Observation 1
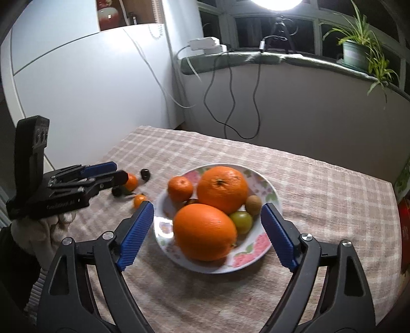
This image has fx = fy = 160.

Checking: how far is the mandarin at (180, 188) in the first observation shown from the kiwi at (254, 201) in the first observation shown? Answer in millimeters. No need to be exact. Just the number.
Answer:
103
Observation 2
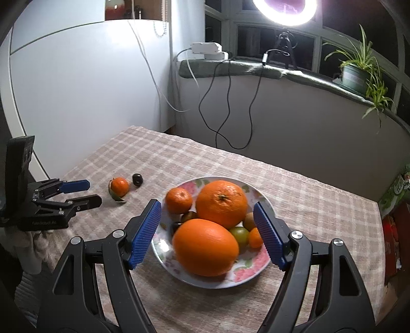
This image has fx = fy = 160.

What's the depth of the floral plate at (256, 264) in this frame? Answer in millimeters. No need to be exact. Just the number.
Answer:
156
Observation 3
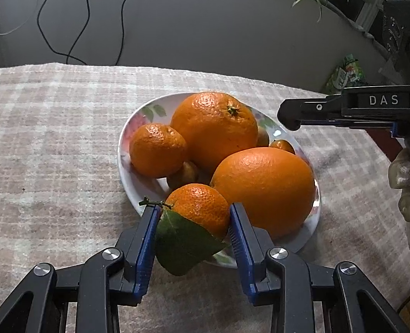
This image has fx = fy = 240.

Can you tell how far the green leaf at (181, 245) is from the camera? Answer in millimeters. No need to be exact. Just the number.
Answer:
107
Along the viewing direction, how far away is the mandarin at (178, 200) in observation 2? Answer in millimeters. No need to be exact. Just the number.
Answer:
204
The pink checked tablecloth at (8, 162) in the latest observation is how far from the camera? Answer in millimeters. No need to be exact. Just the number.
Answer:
152
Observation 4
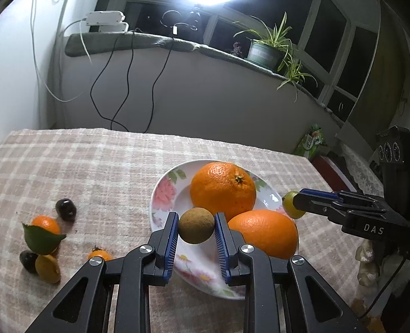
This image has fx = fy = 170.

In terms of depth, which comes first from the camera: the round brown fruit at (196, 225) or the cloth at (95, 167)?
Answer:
round brown fruit
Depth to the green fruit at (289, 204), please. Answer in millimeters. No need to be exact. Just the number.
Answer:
171
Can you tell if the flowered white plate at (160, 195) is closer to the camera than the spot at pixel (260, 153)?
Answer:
Yes
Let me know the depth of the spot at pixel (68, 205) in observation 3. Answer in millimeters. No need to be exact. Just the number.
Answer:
154
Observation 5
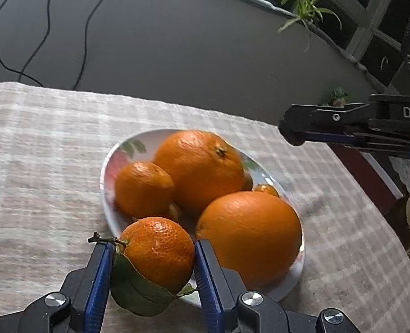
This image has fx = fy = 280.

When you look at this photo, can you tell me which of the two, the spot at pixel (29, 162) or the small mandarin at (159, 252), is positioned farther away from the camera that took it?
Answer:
spot at pixel (29, 162)
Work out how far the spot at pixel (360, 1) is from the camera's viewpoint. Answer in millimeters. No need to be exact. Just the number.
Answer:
1548
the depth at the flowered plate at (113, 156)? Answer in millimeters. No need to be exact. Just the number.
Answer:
201
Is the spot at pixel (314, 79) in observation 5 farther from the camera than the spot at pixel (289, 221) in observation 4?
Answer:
Yes
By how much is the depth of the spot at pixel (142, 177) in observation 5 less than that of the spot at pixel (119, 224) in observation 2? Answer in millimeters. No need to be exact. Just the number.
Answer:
55
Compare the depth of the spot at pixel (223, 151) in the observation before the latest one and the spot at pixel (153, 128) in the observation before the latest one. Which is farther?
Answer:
spot at pixel (153, 128) in the observation before the latest one
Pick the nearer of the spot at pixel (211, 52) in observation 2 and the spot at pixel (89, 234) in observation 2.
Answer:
spot at pixel (89, 234) in observation 2
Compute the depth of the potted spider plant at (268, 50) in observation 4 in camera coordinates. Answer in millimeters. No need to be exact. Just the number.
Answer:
531
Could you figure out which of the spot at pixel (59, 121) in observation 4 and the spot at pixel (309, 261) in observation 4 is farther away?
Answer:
spot at pixel (59, 121) in observation 4
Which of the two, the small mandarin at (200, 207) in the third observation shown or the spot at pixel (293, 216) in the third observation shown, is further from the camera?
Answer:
spot at pixel (293, 216) in the third observation shown
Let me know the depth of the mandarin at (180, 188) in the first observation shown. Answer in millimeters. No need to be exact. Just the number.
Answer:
217
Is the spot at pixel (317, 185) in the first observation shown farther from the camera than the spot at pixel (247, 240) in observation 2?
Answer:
Yes
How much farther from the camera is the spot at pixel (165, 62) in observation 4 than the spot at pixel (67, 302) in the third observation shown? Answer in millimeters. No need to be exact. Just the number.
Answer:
368
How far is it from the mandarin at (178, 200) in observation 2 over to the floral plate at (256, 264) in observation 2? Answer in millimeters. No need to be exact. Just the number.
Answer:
132
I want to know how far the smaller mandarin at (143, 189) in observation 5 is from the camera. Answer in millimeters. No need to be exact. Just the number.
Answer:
164
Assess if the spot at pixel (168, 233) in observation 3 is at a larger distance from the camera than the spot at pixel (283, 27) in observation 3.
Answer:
No
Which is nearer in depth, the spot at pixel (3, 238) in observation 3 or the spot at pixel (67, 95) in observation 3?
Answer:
spot at pixel (3, 238) in observation 3
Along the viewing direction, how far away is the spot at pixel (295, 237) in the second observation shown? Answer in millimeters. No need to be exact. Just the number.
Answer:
68
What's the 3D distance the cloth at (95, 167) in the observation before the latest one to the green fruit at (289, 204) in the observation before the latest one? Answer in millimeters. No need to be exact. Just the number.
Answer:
251
